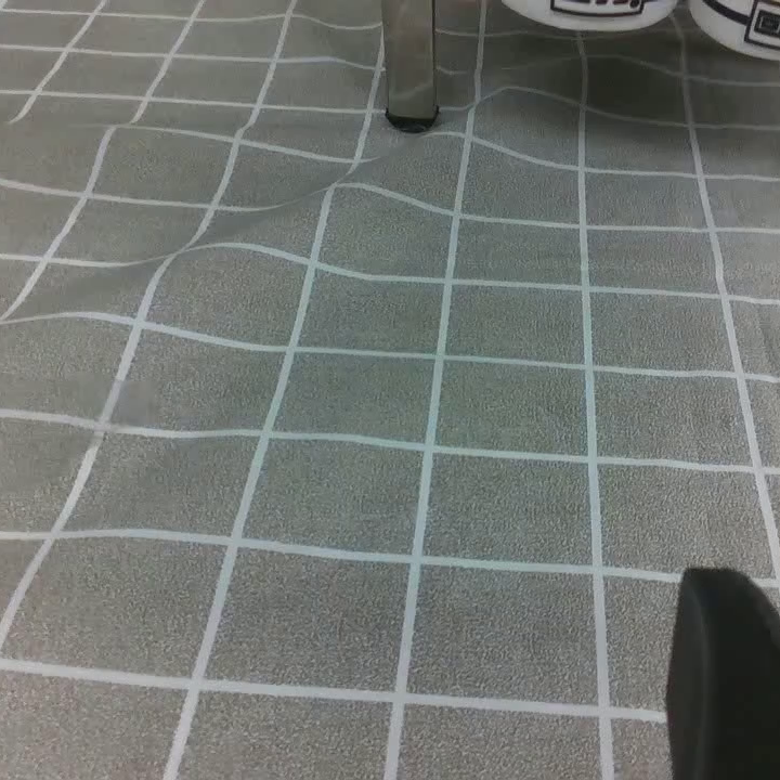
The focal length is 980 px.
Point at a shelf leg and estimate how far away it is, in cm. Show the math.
Pixel: (411, 65)
Edge pixels: (383, 67), (436, 65)
Size in pixels = √((436 − 383)² + (67 − 65)²) = 53 px
Real size ≈ 2.1 cm
Distance from the camera = focal length × real size ÷ size in pixels = 980 × 2.1 ÷ 53 = 38.8 cm
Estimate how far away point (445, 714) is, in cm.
22.7
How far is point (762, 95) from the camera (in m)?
0.44
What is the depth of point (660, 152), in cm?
40.3
